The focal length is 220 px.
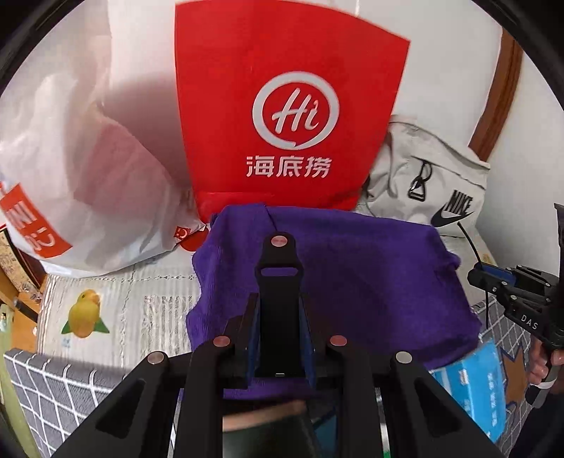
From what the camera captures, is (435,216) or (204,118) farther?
(435,216)

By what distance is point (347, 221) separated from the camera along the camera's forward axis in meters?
0.279

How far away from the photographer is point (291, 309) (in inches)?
4.53

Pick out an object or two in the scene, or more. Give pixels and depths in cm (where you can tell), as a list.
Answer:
- purple towel (356, 278): 25.4 cm
- blue pack (476, 383)
- short black watch strap (278, 281): 12.4 cm
- white plastic bag (81, 168)
- red paper bag (282, 105): 17.3 cm

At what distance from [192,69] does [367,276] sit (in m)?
0.297

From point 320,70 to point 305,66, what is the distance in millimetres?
14

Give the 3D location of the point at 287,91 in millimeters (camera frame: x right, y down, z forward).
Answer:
(8, -140, 161)

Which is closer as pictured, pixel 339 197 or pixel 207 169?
pixel 207 169

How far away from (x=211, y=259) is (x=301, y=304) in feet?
0.428

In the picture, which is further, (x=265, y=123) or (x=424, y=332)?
(x=424, y=332)

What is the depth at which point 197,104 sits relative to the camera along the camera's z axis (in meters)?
0.160

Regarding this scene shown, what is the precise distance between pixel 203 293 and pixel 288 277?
0.102m

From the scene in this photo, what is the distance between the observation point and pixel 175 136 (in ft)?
0.846

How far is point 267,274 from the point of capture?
0.432 feet

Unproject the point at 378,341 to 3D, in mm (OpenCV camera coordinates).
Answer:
(111, 107, 205)

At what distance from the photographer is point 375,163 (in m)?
0.287

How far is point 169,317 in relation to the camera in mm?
200

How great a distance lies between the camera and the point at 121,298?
0.656ft
